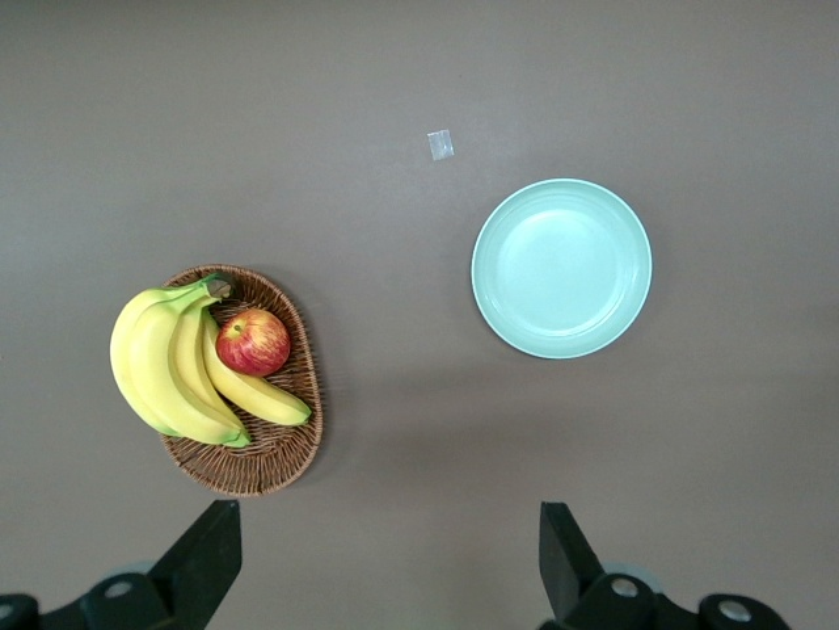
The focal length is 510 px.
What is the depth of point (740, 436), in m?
0.593
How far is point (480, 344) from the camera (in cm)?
59.6
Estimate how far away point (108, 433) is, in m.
0.638
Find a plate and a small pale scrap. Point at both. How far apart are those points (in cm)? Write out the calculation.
Plate: pixel (560, 256), depth: about 57.2 cm
Small pale scrap: pixel (441, 138), depth: about 56.6 cm
Difference across the image: about 18.8 cm
Depth difference = 57.2 - 56.6 = 0.6 cm
Distance = sqrt(difference across the image^2 + depth difference^2) = sqrt(18.8^2 + 0.6^2) = 18.8 cm
